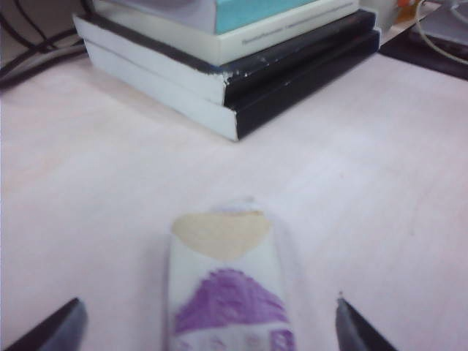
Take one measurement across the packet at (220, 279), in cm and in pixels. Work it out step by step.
Physical span ~ 5.2 cm
Endpoints: (167, 279), (283, 279)
Span in pixels = 283 - 167 = 116 px
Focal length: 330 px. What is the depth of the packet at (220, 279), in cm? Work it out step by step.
Distance from the camera = focal length * physical span / span in pixels = 330 * 5.2 / 116 = 14.8 cm
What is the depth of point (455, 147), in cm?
28.3
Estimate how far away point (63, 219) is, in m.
0.199
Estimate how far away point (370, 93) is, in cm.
34.8
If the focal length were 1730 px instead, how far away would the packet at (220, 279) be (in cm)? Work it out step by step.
Distance from the camera = focal length * physical span / span in pixels = 1730 * 5.2 / 116 = 77.6 cm
